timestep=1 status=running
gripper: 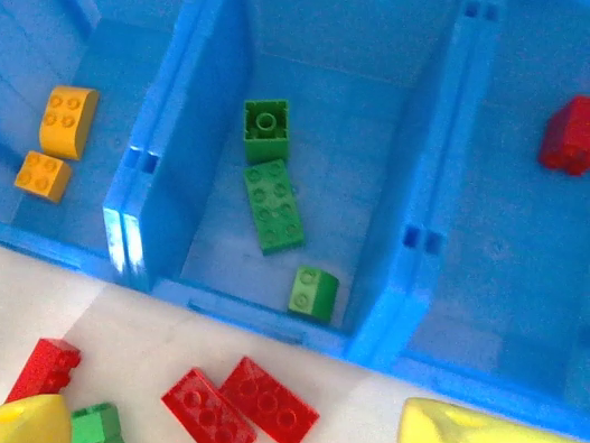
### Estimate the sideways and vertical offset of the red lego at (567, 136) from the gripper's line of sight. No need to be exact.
right 23 cm, up 1 cm

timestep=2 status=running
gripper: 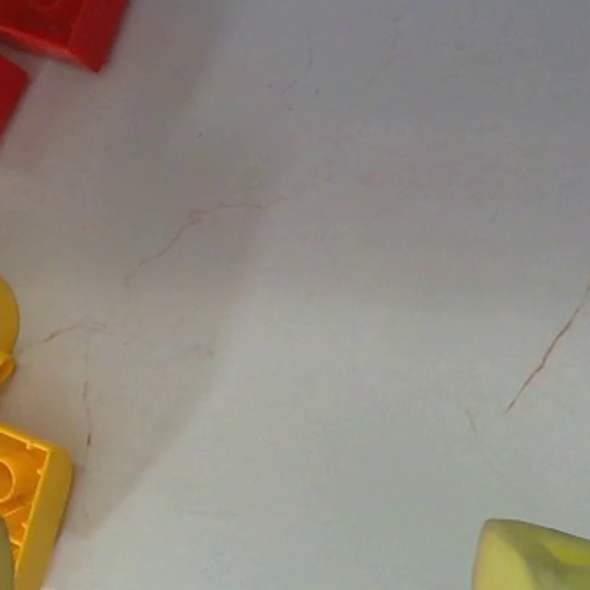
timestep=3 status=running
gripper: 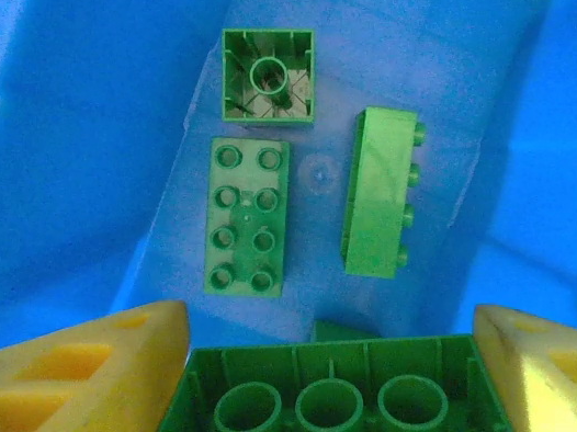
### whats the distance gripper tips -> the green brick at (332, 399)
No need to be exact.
2 cm

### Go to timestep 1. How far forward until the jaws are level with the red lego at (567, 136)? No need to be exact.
24 cm

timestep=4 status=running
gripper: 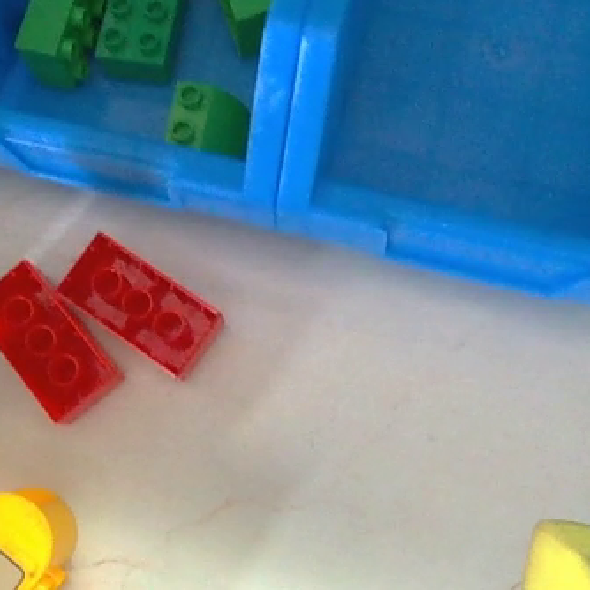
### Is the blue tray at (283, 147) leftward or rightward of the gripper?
right

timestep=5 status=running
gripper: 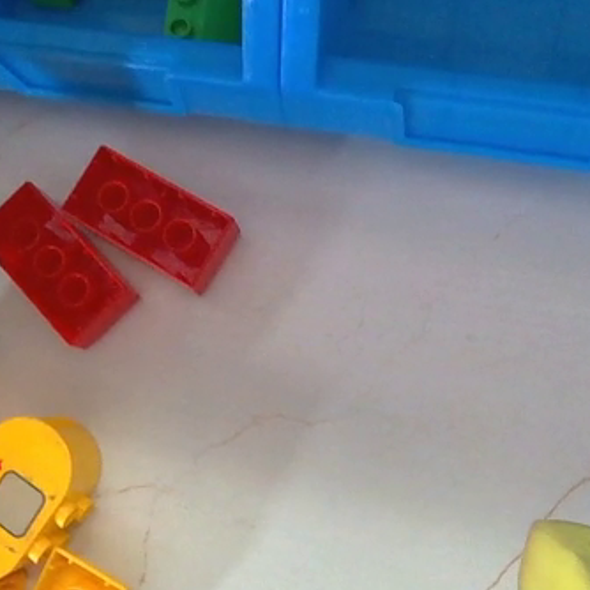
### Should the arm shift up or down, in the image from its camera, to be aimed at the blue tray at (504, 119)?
up

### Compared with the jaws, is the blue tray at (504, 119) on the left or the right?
right

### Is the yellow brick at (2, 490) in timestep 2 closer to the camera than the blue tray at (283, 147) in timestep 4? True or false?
true

